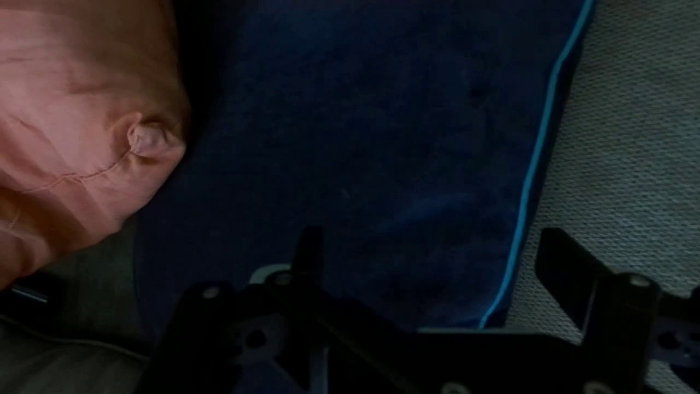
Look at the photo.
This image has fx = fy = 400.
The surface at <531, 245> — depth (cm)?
~25.4 centimeters
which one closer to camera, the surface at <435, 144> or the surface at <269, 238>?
The surface at <435, 144>
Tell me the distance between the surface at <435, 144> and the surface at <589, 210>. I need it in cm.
~11.0 centimeters
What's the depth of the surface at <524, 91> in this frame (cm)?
~19.3 centimeters
